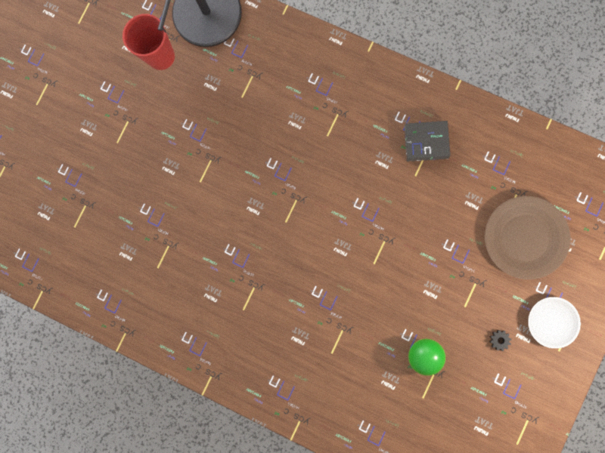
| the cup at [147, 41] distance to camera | 1.28 m |
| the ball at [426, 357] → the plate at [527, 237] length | 0.30 m |
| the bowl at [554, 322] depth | 1.29 m |
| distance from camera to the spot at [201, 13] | 1.39 m |
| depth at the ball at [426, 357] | 1.24 m |
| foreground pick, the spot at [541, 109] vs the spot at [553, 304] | The spot at [553, 304] |
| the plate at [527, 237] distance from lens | 1.31 m |
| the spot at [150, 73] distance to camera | 1.40 m |
